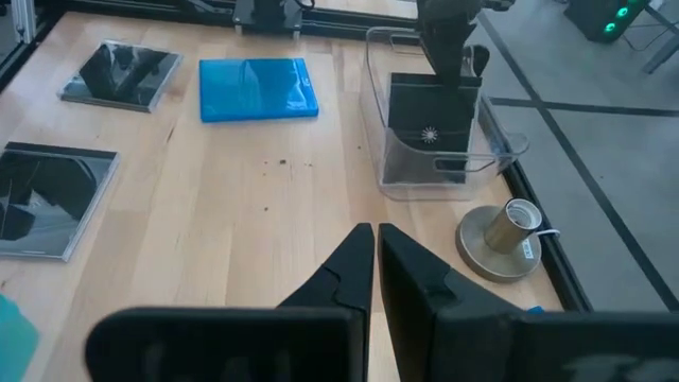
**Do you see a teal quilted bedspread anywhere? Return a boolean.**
False

